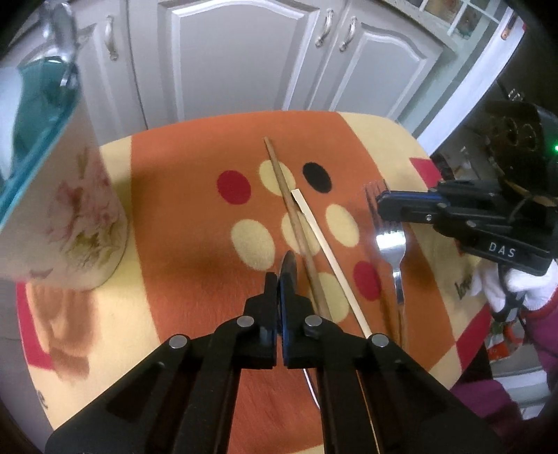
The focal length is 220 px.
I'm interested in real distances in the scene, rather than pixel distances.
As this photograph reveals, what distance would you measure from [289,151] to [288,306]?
0.163 metres

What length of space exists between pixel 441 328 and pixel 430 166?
0.244m

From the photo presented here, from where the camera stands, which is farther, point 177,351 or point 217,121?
point 217,121

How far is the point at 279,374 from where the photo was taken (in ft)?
0.408

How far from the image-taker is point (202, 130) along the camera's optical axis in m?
0.201

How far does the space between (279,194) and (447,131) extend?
0.782m

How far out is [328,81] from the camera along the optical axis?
1.584 ft

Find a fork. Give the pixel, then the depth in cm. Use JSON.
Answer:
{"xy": [390, 240], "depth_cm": 14.9}

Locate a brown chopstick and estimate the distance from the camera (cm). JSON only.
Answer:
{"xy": [296, 223], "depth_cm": 17.5}

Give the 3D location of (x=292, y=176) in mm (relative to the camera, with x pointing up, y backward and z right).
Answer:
(48, -196, 15)

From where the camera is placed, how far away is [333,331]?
0.239 ft

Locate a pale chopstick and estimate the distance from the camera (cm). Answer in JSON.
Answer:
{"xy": [324, 244], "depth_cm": 17.1}

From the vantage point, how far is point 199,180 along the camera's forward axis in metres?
0.175

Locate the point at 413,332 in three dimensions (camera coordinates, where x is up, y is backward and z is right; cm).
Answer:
(-9.7, -15.4, 12.9)

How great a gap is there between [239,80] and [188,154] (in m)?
0.360

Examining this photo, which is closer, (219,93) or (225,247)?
(225,247)

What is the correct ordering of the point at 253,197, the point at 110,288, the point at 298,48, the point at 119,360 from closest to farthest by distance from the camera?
the point at 119,360, the point at 110,288, the point at 253,197, the point at 298,48

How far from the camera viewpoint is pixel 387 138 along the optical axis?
268 millimetres

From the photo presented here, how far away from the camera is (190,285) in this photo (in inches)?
5.48

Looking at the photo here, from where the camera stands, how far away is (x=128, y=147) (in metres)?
0.175
